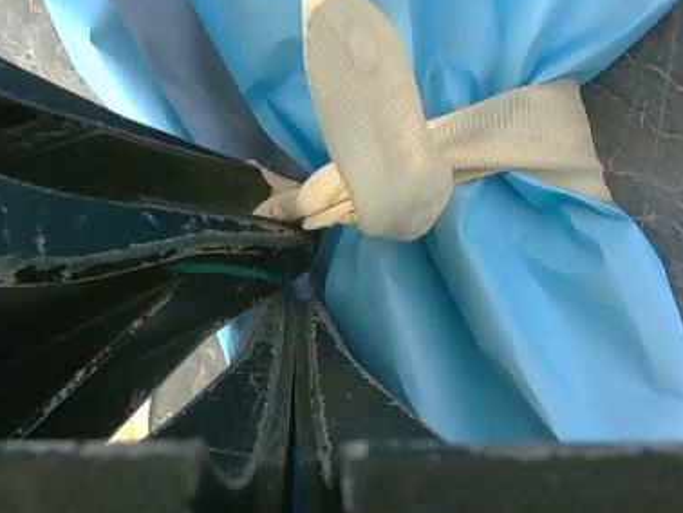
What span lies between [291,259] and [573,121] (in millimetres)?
59

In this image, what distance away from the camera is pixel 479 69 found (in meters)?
0.13

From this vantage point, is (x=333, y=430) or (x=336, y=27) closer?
(x=333, y=430)

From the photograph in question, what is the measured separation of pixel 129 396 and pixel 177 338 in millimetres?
13

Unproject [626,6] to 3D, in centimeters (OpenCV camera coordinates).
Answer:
(5.0, -4.4, 12.3)

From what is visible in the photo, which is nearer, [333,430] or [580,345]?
[333,430]

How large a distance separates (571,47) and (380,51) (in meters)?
0.04

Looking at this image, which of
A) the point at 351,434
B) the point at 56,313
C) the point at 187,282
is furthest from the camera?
the point at 187,282

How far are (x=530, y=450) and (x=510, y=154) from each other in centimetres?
9.4

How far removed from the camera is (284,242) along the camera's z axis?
134mm

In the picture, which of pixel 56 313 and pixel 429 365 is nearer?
pixel 56 313

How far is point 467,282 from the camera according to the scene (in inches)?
4.75

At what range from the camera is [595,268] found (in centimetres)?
11.5

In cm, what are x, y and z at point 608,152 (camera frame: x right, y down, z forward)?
(5.5, -2.2, 14.7)

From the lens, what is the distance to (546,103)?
0.413 ft

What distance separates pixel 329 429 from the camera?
8.2cm

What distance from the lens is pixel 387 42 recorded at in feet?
0.35

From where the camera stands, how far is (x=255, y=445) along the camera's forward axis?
0.08 metres

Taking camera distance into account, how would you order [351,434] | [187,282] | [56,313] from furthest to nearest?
[187,282]
[56,313]
[351,434]

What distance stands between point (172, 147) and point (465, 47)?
0.06 m

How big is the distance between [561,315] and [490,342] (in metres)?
0.01

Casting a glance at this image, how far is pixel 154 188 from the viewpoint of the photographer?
0.428ft

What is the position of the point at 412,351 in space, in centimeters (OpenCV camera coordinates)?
(1.2, 1.6, 12.3)
